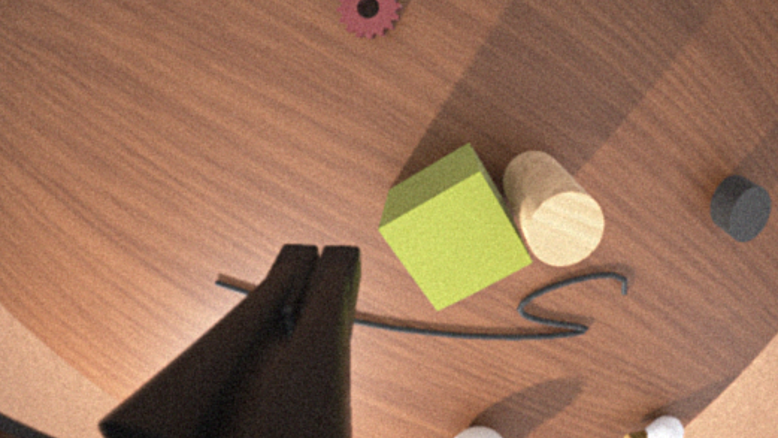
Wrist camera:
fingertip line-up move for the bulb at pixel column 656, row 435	right: 22.5 cm / down: 22.0 cm
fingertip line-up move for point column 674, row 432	right: 23.9 cm / down: 21.5 cm
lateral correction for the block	right
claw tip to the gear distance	12.7 cm
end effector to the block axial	6.7 cm
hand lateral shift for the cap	right: 21.7 cm
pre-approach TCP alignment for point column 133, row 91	left: 14.0 cm / up: 3.8 cm
